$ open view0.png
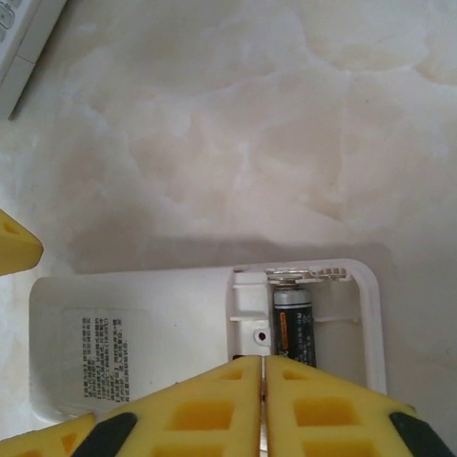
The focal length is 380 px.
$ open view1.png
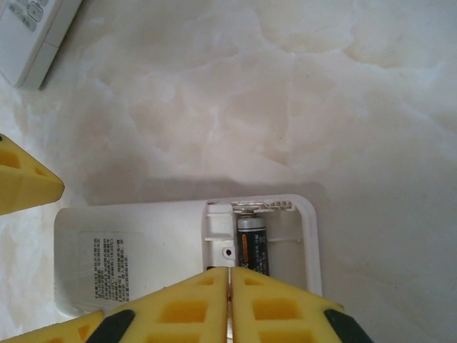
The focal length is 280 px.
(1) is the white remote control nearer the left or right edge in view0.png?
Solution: left
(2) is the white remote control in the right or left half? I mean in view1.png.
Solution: left
